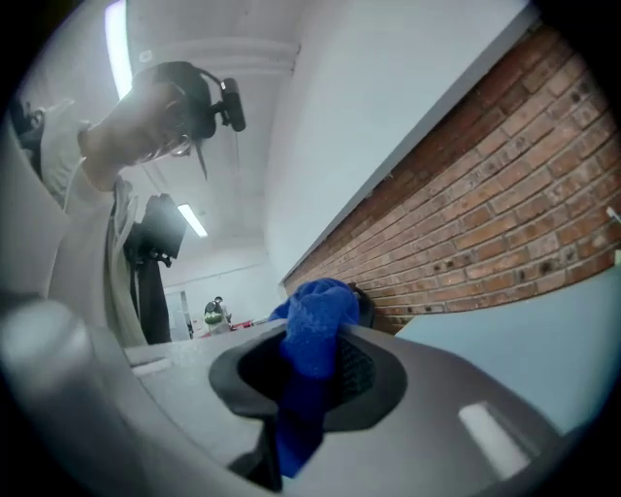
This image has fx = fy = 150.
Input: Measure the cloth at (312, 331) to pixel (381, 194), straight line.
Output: It's about 0.771 metres.
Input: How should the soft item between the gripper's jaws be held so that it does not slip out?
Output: Pinch a thick fold firmly.
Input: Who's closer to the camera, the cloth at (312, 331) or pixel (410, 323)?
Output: The closer one is the cloth at (312, 331).
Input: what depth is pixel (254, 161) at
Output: 1.855 metres.
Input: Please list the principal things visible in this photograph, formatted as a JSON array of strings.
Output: ["blue cloth", "black gripper", "person wearing a cap", "brick wall", "ceiling lights", "table", "person in the background"]
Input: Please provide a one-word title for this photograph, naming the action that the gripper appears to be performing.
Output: Grasping
